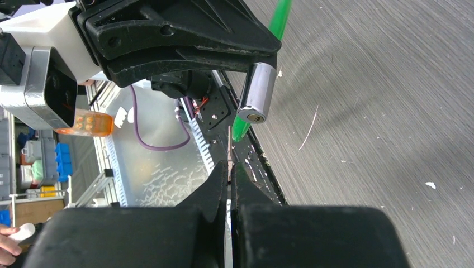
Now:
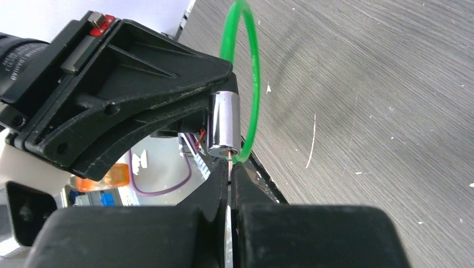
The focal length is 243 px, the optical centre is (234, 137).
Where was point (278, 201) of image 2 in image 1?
[265, 174]
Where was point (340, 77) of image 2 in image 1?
[348, 78]
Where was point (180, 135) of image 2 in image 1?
[179, 99]
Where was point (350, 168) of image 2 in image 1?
[337, 156]
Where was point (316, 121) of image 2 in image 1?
[317, 112]
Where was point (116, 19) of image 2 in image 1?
out of view
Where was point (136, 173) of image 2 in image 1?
[119, 126]
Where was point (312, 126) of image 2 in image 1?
[312, 115]
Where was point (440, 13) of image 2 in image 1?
[440, 47]
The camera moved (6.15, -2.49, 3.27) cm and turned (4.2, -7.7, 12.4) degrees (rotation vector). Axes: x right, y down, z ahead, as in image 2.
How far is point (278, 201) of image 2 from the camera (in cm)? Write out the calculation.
Same point in image 1: (265, 174)
Lens distortion: small
With the camera's turn undone = (265, 174) rotated by (-4.2, 7.7, -12.4) degrees = (309, 182)
Disparity in x = 309 - 278 = 31 px
Pixels from centre = 309 - 234 = 75 px
Depth = (focal length × move right - pixels from centre × move ahead) / disparity = (243 × 6.15 - 75 × 3.27) / 31 = (1494.45 - 245.25) / 31 = 1249.2 / 31 = 40.3 cm
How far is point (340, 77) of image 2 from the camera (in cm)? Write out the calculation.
Same point in image 1: (348, 78)
Lens distortion: small
With the camera's turn undone = (348, 78) rotated by (-4.2, 7.7, -12.4) degrees = (373, 65)
Disparity in x = 373 - 340 = 33 px
Pixels from centre = 373 - 234 = 139 px
Depth = (focal length × move right - pixels from centre × move ahead) / disparity = (243 × 6.15 - 139 × 3.27) / 33 = (1494.45 - 454.53) / 33 = 1039.92 / 33 = 31.5 cm
